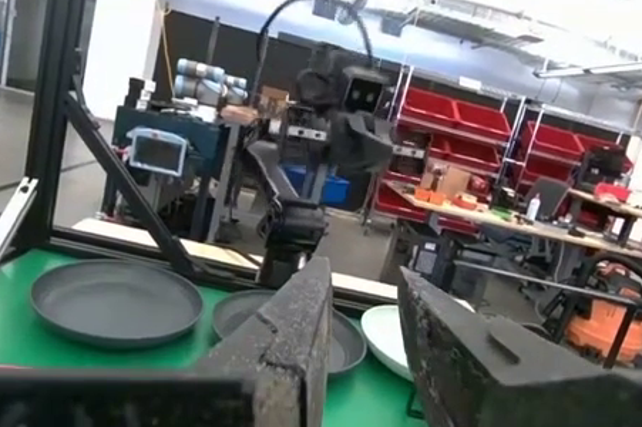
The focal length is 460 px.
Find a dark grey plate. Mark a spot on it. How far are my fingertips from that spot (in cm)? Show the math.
Where the fingertips would meet: pixel (358, 271), depth ≈ 10.9 cm
Dark grey plate: pixel (120, 305), depth ≈ 53.4 cm
Ahead = object depth − fingertip depth = 53.4 − 10.9 = 42.5 cm
Right of the fingertips ≈ -23.7 cm
Down from the fingertips ≈ 11.2 cm
Total distance = √(ahead² + right² + down²) = √(42.5² + (-23.7)² + 11.2²) = 49.9 cm
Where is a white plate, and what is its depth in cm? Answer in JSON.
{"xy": [383, 332], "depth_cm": 61.7}
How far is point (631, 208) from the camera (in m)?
3.105
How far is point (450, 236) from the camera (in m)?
2.780
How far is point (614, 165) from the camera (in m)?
3.494
